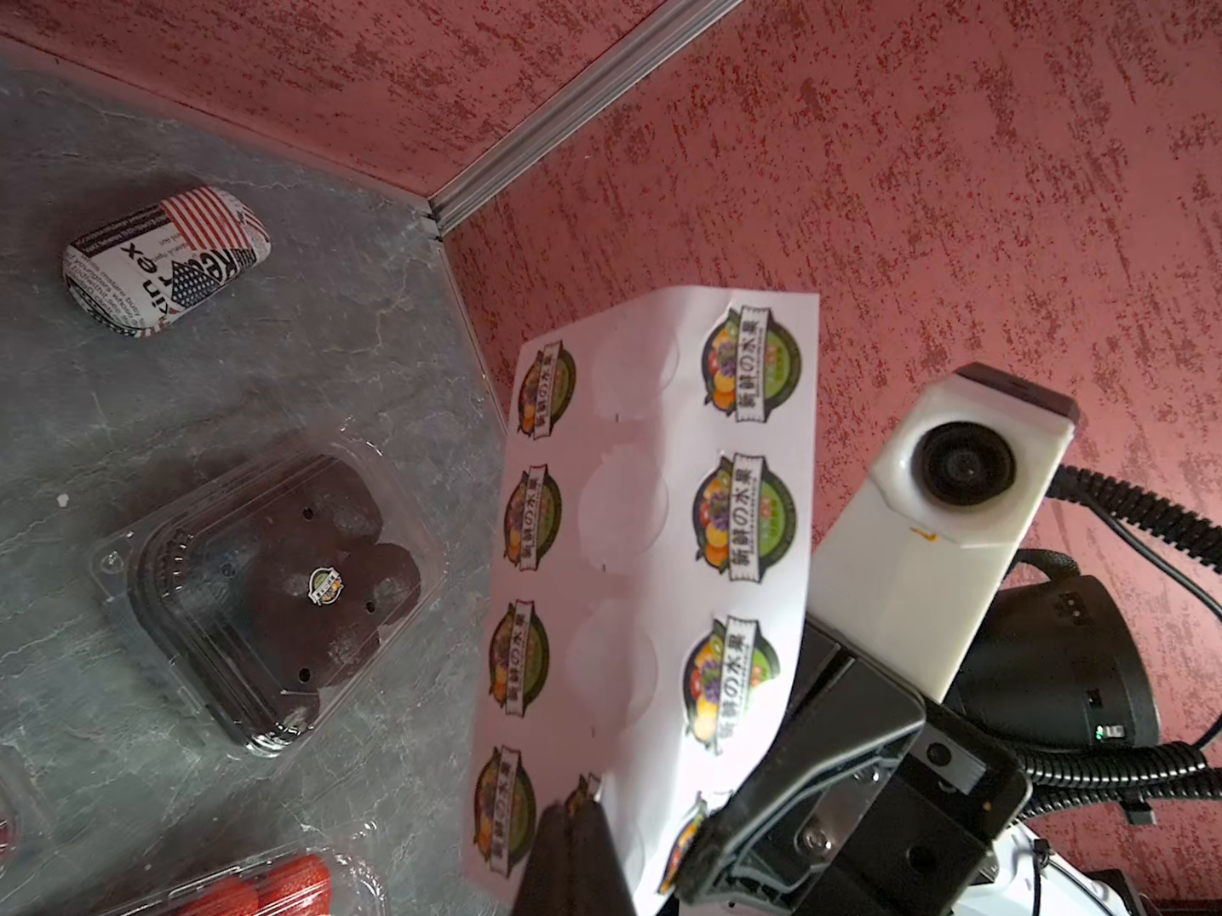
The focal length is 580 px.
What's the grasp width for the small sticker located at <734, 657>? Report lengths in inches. 0.5 inches.
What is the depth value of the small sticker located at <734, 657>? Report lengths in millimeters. 92 millimeters.
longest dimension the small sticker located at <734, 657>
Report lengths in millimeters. 18 millimeters.
